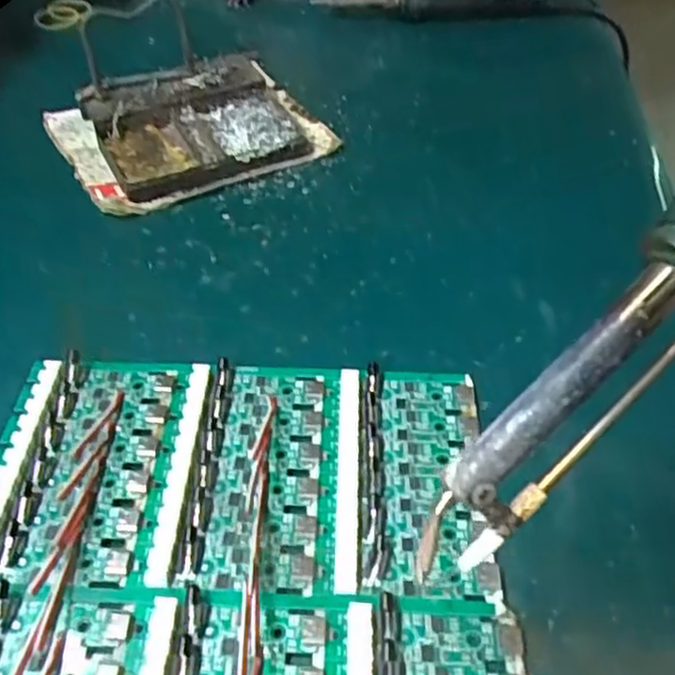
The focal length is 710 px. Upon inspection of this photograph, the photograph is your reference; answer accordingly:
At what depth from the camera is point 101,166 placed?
41.3 cm

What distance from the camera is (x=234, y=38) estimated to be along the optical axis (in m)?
0.53

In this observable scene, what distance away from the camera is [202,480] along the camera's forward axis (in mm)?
265

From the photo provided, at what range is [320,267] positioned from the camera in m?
0.36

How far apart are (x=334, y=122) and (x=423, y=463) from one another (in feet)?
0.85

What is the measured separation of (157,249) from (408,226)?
0.13 metres

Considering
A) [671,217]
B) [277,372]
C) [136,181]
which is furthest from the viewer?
[136,181]

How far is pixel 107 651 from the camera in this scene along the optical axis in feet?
0.74

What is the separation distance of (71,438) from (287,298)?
0.392ft

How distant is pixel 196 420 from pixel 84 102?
0.805 ft

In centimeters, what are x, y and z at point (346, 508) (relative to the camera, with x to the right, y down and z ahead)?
(0.3, 6.2, 25.9)

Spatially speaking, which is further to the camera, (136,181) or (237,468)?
(136,181)

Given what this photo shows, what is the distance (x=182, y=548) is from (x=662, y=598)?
0.17 meters

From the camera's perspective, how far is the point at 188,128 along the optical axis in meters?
0.43

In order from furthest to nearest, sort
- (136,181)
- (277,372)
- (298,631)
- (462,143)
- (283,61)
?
(283,61), (462,143), (136,181), (277,372), (298,631)

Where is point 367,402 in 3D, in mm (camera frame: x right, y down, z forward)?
(12, 27, 292)

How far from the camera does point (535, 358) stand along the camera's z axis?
1.025 ft

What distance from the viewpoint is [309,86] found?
48.4cm

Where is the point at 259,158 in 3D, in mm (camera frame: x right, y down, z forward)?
(-45, -103, 408)

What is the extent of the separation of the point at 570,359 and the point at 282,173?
266 mm

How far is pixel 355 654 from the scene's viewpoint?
0.22 meters

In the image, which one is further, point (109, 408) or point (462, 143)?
point (462, 143)

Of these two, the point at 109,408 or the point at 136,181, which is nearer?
the point at 109,408
